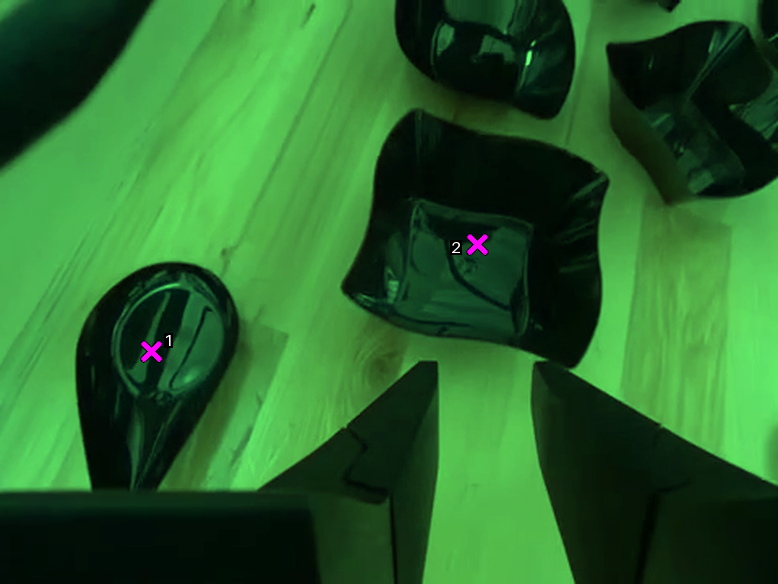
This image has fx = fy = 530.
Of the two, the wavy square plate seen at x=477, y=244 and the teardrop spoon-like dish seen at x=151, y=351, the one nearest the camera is the teardrop spoon-like dish.
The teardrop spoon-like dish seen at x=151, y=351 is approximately 4.7 cm in width.
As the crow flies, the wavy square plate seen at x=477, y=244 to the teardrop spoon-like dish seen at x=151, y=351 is 13.0 cm.
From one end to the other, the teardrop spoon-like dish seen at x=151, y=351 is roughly 7.7 cm.
